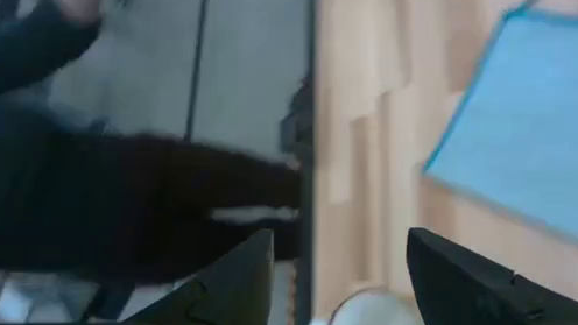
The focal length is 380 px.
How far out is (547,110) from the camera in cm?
36.2

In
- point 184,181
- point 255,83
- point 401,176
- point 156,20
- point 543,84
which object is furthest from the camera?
point 156,20

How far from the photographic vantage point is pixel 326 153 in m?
0.530

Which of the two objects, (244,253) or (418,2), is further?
(418,2)

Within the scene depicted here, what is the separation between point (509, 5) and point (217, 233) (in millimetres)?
678

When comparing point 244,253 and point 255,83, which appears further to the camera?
point 255,83

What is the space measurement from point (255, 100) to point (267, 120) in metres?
0.163

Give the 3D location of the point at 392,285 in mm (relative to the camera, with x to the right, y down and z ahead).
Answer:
(118, 141, 421)

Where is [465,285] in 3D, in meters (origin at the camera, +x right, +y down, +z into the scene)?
(0.034, 0.024, 0.071)

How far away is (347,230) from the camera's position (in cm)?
47.8

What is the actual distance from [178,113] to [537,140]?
228.5 centimetres

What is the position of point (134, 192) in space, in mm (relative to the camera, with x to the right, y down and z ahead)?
(-289, 57, 719)

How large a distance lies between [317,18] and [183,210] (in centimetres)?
46.6

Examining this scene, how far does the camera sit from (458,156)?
407 millimetres

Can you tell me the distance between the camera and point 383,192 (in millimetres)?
457

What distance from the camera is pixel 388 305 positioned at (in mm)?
321

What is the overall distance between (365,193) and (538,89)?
0.218 m

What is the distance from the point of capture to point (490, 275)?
0.072m

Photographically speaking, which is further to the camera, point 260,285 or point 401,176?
point 401,176

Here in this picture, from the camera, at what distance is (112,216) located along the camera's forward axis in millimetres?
689

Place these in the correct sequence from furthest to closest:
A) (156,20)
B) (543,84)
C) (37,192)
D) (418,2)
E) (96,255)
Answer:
(156,20)
(96,255)
(37,192)
(418,2)
(543,84)

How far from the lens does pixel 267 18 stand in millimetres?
2099

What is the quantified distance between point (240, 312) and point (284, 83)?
185.0cm
